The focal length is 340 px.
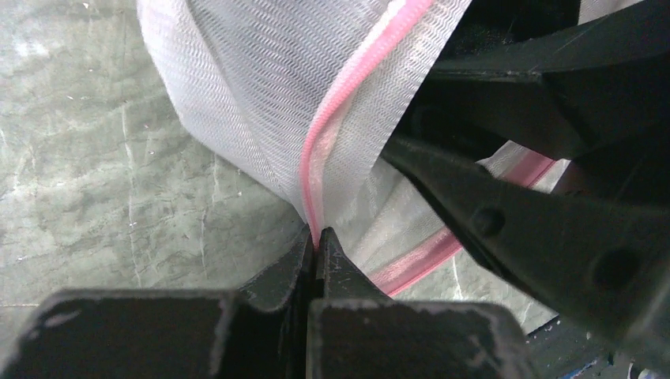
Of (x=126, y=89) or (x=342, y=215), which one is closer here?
(x=126, y=89)

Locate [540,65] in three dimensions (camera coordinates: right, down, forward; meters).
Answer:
(0.055, -0.034, 0.090)

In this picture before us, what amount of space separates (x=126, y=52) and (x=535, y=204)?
0.418ft

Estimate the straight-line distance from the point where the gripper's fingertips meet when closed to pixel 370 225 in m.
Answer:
0.026

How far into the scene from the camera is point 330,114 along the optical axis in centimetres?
10.0

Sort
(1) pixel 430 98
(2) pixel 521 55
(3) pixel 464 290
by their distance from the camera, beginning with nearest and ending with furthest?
(2) pixel 521 55 → (1) pixel 430 98 → (3) pixel 464 290

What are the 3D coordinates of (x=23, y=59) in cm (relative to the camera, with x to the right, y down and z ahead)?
(-9.1, -3.9, 9.9)

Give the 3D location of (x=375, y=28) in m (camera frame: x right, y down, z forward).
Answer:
(0.011, -0.041, 0.086)

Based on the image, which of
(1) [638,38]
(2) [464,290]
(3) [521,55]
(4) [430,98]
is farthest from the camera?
(2) [464,290]

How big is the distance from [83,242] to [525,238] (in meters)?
0.132

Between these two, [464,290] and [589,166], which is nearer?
[589,166]

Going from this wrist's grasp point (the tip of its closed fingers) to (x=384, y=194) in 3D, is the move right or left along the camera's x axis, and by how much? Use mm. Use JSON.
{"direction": "right", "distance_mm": 30}

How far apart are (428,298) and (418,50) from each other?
0.149m

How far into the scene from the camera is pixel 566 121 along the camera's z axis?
0.095m

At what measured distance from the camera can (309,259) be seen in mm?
104

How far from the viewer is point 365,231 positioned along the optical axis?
160mm

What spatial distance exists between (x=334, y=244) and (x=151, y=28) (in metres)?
0.084

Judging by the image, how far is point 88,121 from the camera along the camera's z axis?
0.356 ft

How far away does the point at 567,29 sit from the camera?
0.301 ft

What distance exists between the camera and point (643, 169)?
84 mm

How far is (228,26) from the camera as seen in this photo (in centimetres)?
9.2

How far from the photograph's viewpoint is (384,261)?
0.170 m

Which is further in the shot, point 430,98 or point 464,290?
point 464,290

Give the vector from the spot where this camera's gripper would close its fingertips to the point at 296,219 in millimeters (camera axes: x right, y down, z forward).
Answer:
(-10, -5, 0)

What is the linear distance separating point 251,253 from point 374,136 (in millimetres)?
72

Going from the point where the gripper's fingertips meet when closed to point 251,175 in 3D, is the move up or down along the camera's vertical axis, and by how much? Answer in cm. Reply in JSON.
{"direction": "up", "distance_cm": 2.3}

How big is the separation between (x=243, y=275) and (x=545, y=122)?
0.123 metres
